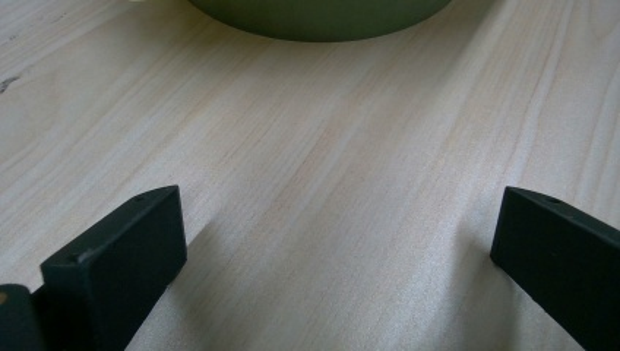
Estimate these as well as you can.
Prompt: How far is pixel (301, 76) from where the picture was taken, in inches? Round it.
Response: 5 inches

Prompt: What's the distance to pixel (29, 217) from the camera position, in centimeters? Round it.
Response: 10 centimeters

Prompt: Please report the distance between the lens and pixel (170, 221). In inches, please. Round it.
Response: 3 inches

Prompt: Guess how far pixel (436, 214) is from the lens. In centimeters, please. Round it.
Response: 10 centimeters

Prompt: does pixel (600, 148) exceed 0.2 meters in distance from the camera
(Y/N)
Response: N

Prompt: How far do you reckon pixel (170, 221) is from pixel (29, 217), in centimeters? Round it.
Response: 6 centimeters

